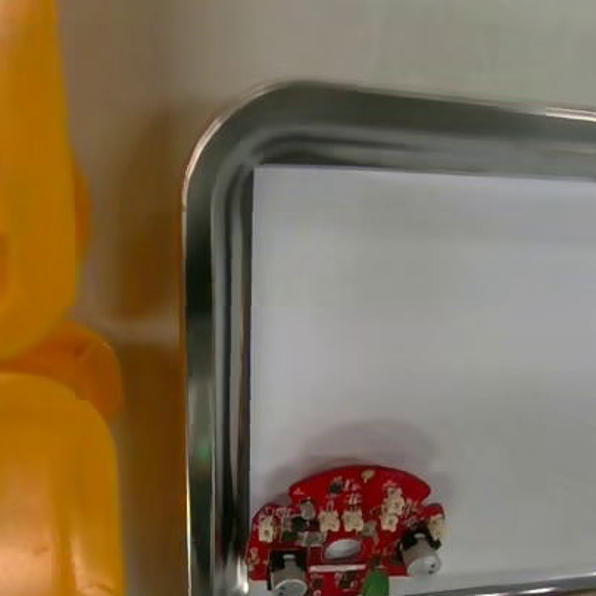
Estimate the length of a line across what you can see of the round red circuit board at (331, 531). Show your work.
Actual size ≈ 8.9 cm
Edges: (250, 531), (443, 531)
Apparent size = 443 - 250 = 193 px
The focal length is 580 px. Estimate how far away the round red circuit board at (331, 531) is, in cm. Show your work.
Distance from the camera = focal length · actual size / apparent size = 580 · 8.9 / 193 = 26.7 cm
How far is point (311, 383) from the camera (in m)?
0.241
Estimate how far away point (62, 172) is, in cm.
13.4
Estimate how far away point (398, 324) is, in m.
0.237
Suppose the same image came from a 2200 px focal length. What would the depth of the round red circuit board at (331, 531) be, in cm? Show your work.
Distance from the camera = focal length · actual size / apparent size = 2200 · 8.9 / 193 = 101.5 cm
